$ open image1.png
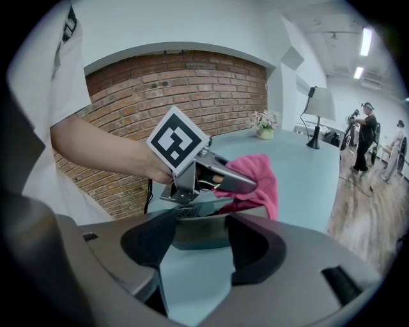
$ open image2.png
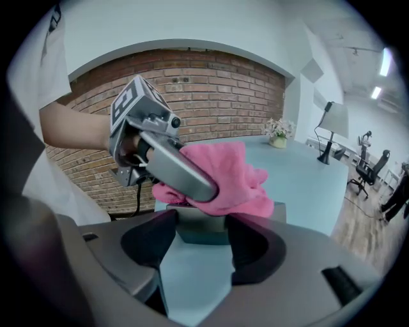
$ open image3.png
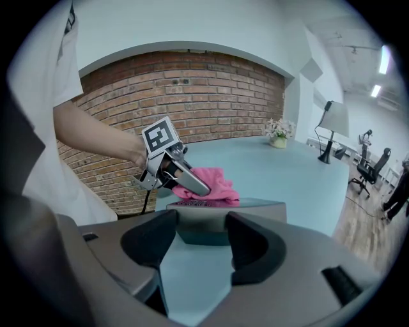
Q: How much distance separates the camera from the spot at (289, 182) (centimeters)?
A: about 27.4 centimetres
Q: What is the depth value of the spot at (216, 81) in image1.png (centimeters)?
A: about 60.0 centimetres
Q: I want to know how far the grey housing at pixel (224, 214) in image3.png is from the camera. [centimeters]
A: about 9.7 centimetres
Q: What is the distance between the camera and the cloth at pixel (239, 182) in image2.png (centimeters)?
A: about 9.7 centimetres
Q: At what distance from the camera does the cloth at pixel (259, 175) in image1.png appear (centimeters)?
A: about 15.2 centimetres
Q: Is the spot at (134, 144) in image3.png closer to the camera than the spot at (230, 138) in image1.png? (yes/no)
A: yes
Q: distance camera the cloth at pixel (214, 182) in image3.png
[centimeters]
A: about 20.1 centimetres
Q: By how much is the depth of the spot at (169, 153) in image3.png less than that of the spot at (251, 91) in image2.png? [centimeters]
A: 46.8 centimetres
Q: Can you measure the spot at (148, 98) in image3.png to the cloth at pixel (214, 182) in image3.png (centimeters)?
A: about 65.8 centimetres
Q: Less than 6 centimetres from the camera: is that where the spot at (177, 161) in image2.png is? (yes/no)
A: no
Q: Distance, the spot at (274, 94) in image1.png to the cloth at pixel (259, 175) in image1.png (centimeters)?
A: about 116.0 centimetres
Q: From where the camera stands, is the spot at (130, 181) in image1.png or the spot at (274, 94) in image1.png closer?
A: the spot at (130, 181) in image1.png
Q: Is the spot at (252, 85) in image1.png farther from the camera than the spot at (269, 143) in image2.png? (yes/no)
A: yes
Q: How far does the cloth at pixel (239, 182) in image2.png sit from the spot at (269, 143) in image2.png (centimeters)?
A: about 69.8 centimetres
